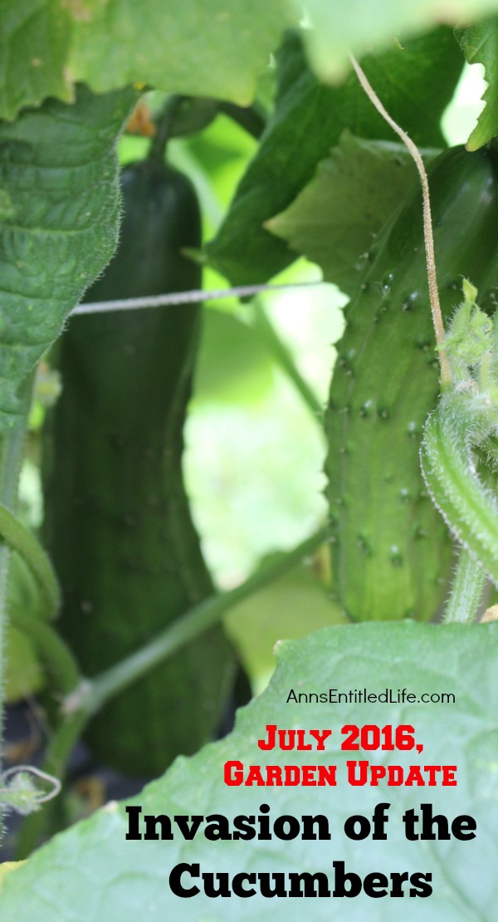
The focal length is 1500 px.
[request] What's the distance to the cucumber at (x=135, y=487) from the camera position in centimetres? A rough figure will do.
[reply] 49 centimeters.
[request] the depth at the thin tendril at (x=427, y=220) in centimetres? A rough figure will do.
[reply] 32 centimeters.
[request] Which has the larger depth value, point (x=126, y=502) or the background leaf at (x=323, y=130)?
[reply] Point (x=126, y=502).
[request] Is point (x=275, y=751) or is point (x=218, y=389) the farther one from the camera?
[reply] Point (x=218, y=389).
[request] Camera-to-point (x=4, y=76) range in centimetres? A rough figure will do.
[reply] 31 centimeters.
[request] Please give distance of the background leaf at (x=323, y=130) from the cucumber at (x=135, y=487). Give it in centimetres. A rough figure will do.
[reply] 15 centimeters.
